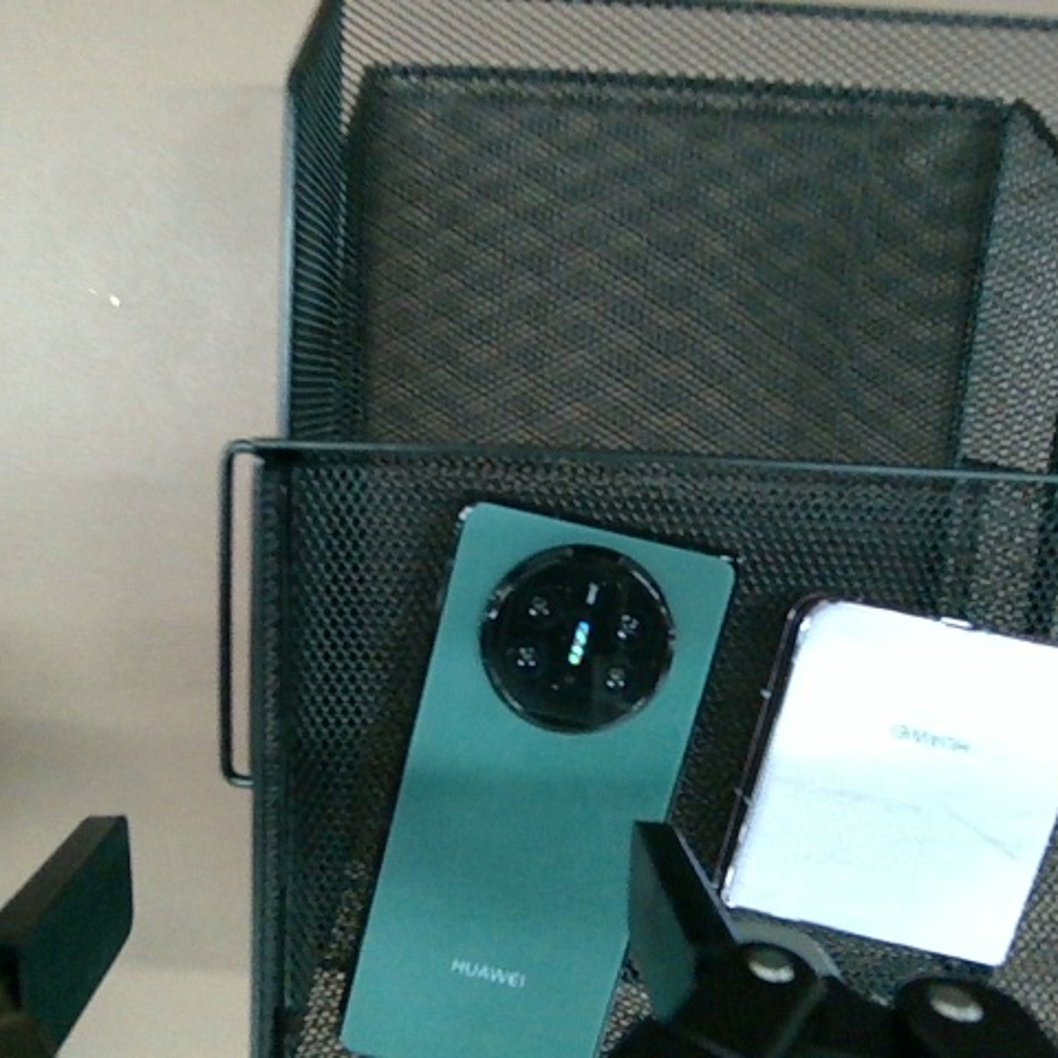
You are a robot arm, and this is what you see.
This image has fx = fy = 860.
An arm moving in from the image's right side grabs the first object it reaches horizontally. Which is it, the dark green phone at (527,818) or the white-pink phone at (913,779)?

the white-pink phone

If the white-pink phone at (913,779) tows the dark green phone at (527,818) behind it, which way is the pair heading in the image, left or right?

right

